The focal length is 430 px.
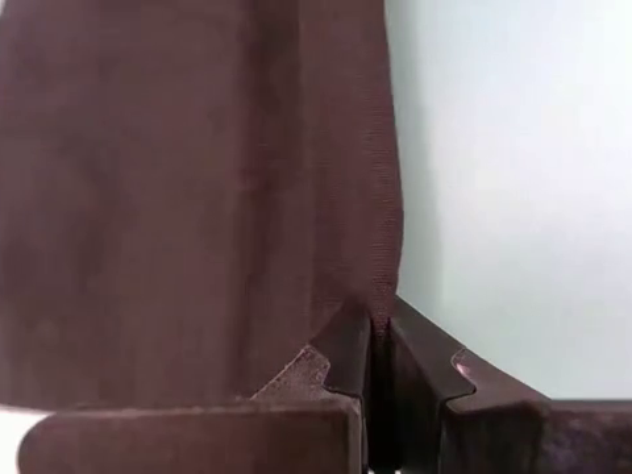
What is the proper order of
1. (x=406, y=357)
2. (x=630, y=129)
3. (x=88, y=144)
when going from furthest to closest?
1. (x=88, y=144)
2. (x=630, y=129)
3. (x=406, y=357)

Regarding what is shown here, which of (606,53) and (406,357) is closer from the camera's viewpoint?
(406,357)

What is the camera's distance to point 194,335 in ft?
0.485

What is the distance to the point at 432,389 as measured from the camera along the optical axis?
62 mm

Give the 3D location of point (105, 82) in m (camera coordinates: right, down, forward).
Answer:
(-0.082, -0.061, 0.170)

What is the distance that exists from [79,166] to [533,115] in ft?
0.541

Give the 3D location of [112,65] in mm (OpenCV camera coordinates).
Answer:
(-80, -67, 170)

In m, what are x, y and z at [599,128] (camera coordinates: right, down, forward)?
(0.085, -0.032, 0.123)

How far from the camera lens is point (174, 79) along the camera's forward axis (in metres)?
0.161

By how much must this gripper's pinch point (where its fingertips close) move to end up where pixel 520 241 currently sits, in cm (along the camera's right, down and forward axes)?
(4.6, -1.9, 1.5)

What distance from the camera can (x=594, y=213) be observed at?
0.393ft

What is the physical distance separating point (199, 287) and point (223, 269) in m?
0.011

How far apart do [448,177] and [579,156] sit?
0.039 m

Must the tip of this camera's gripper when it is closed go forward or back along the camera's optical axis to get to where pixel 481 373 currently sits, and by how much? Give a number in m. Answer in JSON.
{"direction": "back", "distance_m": 0.045}

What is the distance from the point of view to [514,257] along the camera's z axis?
4.87 inches

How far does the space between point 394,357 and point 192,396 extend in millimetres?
90

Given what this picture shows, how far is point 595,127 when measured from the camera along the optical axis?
4.86 inches

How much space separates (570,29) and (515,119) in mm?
34

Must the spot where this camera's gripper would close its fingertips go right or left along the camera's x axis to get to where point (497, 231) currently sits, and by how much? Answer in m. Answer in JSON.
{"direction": "right", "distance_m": 0.040}

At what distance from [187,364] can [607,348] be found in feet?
0.426

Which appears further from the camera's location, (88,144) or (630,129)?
(88,144)

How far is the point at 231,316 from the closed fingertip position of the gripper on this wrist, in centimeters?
5.6

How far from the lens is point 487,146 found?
0.130m

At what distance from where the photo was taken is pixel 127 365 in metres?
0.154

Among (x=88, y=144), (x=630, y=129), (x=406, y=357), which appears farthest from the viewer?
(x=88, y=144)

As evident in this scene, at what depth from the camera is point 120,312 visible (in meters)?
0.158

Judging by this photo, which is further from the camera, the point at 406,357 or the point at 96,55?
the point at 96,55
